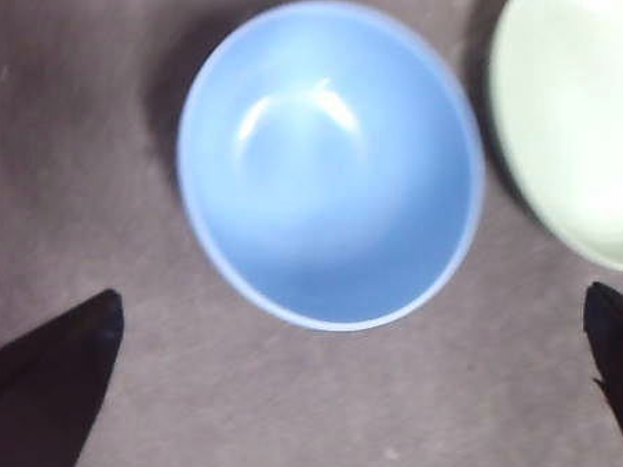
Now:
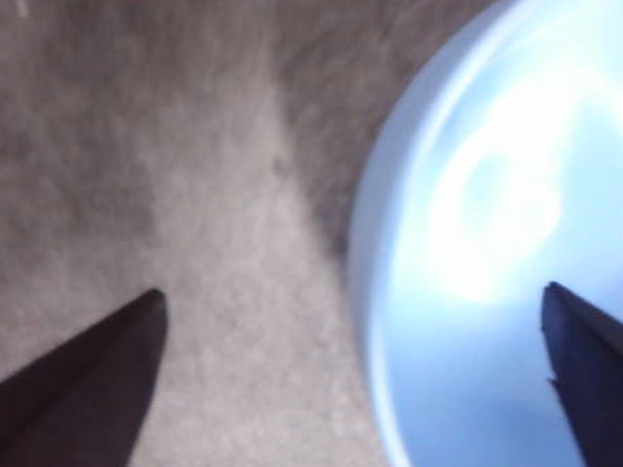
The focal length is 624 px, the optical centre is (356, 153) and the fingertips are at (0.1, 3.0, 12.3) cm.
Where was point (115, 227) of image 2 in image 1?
[56, 186]
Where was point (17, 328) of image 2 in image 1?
[0, 240]
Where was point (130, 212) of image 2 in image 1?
[65, 177]
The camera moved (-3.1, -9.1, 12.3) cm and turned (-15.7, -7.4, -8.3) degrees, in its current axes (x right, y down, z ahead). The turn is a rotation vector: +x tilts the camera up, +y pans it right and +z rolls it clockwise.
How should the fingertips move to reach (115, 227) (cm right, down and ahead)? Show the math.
In image 1: (56, 186)
Lens distortion: small
Corrected for the turn = (56, 186) rotated by (15.7, 7.4, 8.3) degrees = (153, -22)
Parallax in y = -22 - 227 = -249 px
Pixels from centre = -22 - 153 = -175 px
Depth = (focal length * move down - pixels from centre * move ahead) / parallax = (624 * (-9.1) - (-175) * 12.3) / (-249) = (-5678.4 - (-2152.5)) / (-249) = -3525.9 / (-249) = 14.2 cm
Right of the camera = (x - centre x) * depth / focal length = (115 - 356) * 14.2 / 624 = -5.5 cm
Down from the camera = (y - centre y) * depth / focal length = (227 - 153) * 14.2 / 624 = 1.7 cm
From the fingertips = (right, down, depth) - fingertips = (-5.5, 1.7, 14.2) - (0.1, 3.0, 12.3) = (-5.6, -1.3, 1.9) cm
Between the fingers? no
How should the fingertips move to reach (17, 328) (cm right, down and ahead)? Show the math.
In image 1: (0, 240)
Lens distortion: small
Corrected for the turn = (0, 240) rotated by (15.7, 7.4, 8.3) degrees = (101, 24)
Parallax in y = 24 - 328 = -304 px
Pixels from centre = 24 - 153 = -129 px
Depth = (focal length * move down - pixels from centre * move ahead) / parallax = (624 * (-9.1) - (-129) * 12.3) / (-304) = (-5678.4 - (-1586.7)) / (-304) = -4091.7 / (-304) = 13.5 cm
Right of the camera = (x - centre x) * depth / focal length = (17 - 356) * 13.5 / 624 = -7.3 cm
Down from the camera = (y - centre y) * depth / focal length = (328 - 153) * 13.5 / 624 = 3.8 cm
From the fingertips = (right, down, depth) - fingertips = (-7.3, 3.8, 13.5) - (0.1, 3.0, 12.3) = (-7.4, 0.8, 1.2) cm
Between the fingers? no
